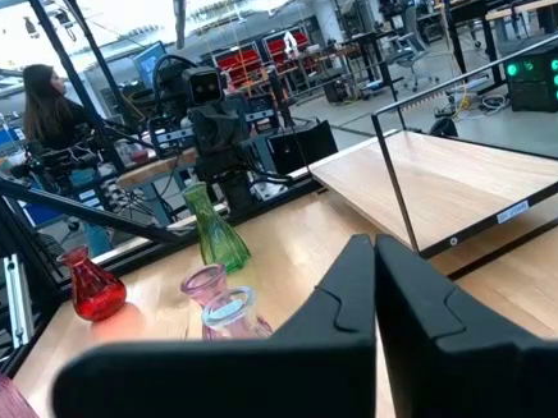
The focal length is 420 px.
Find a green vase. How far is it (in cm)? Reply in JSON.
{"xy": [224, 251], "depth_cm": 57.7}
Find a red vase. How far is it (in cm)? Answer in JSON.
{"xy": [100, 290], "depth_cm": 58.4}
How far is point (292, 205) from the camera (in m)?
0.74
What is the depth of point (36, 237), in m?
0.70
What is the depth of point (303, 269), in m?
0.51
